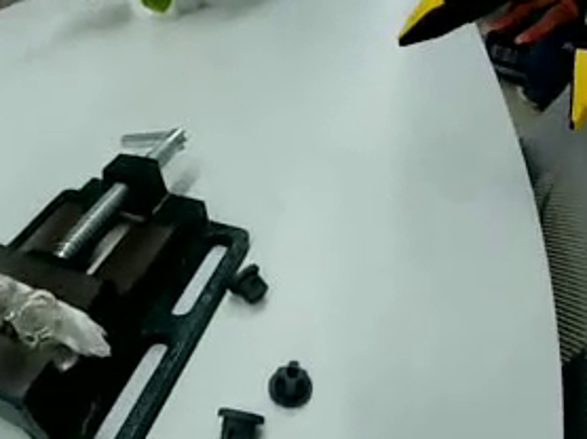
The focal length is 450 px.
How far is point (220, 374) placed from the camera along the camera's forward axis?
0.607 ft

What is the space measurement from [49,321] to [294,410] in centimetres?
10.5

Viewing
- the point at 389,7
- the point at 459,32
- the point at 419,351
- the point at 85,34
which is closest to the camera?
the point at 419,351

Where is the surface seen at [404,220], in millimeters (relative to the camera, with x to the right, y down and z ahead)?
(71, 0, 281)

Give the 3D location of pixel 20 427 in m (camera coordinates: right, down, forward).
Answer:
(-0.116, 0.088, 0.150)

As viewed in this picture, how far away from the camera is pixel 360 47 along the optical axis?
0.569 meters

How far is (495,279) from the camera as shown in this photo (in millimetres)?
246

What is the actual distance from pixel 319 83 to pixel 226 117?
125mm

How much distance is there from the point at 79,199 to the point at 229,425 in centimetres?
15.9

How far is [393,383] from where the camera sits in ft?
0.617

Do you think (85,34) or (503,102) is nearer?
(503,102)

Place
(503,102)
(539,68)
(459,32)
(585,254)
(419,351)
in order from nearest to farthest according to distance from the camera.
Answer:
(419,351) < (585,254) < (503,102) < (459,32) < (539,68)

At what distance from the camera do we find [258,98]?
16.21 inches

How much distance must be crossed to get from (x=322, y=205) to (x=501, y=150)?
20.2cm

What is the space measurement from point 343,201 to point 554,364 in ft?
0.538

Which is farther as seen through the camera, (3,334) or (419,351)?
(419,351)

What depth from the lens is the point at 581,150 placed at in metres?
0.317

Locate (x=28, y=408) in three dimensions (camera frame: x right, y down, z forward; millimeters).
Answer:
(-91, 64, 124)

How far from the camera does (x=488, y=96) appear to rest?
0.482m

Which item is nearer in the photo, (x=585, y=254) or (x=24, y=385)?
(x=24, y=385)

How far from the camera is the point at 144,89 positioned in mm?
427

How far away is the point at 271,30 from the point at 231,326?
51.8cm

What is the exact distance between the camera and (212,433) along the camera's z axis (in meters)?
0.162
